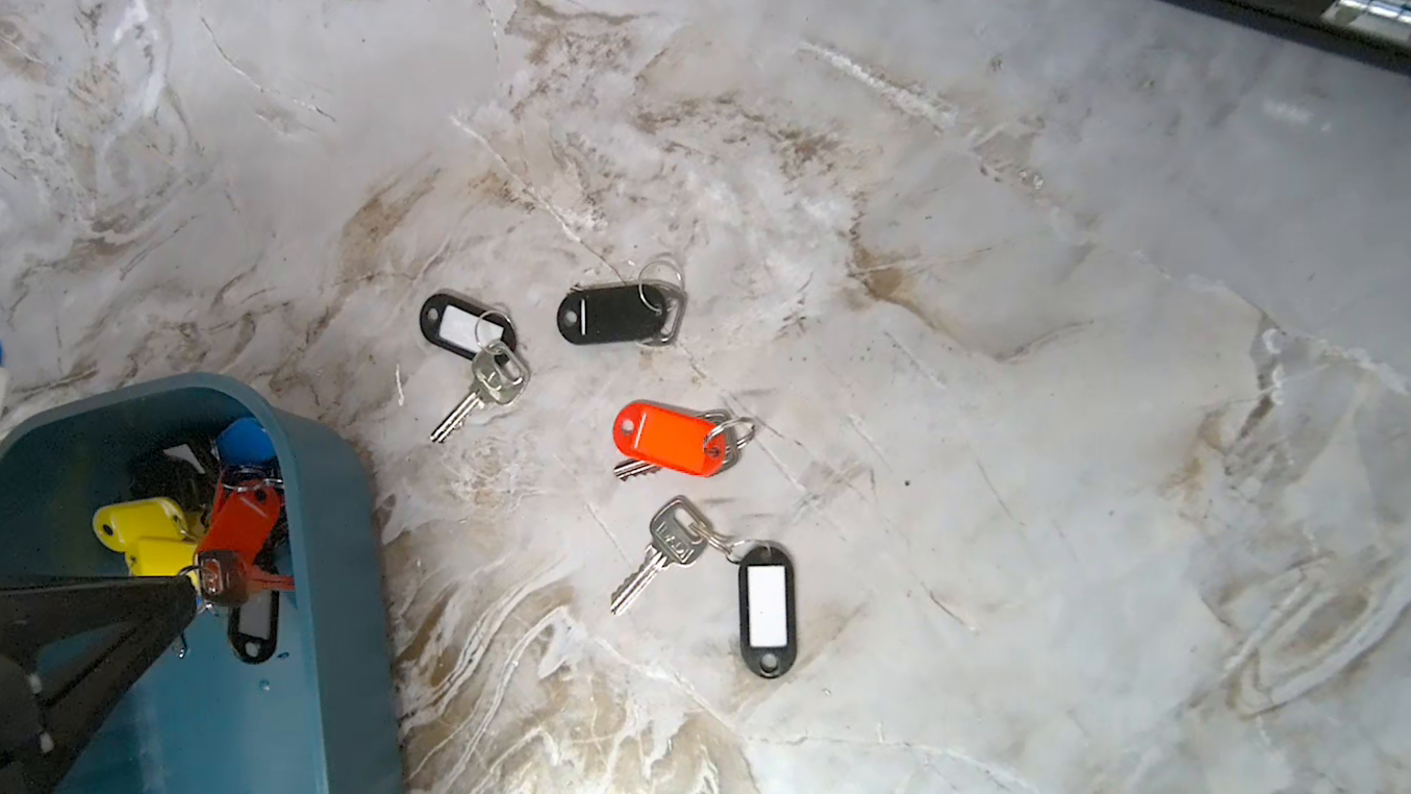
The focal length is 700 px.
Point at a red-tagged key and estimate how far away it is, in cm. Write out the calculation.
Location: (673, 440)
Edges: (613, 426), (732, 452)
Size in the image = √((732 − 613)² + (452 − 426)²) = 122 px
Actual size ≈ 5.2 cm
Distance from the camera = focal length × actual size ÷ size in the image = 700 × 5.2 ÷ 122 = 29.8 cm
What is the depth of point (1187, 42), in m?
0.254
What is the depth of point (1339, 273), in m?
0.239
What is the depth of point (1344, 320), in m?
0.239
